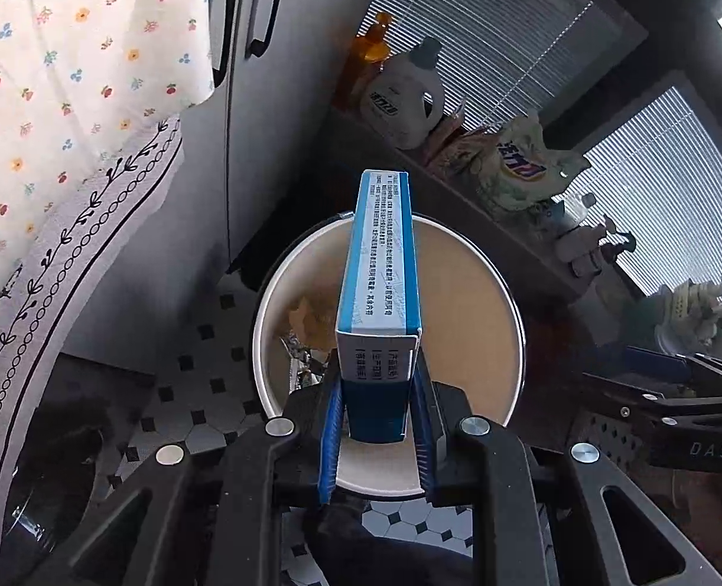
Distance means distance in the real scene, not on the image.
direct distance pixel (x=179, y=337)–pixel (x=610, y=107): 1.076 metres
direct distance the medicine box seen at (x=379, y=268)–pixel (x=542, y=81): 0.709 metres
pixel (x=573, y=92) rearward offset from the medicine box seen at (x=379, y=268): 0.441 metres
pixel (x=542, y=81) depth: 0.564 metres
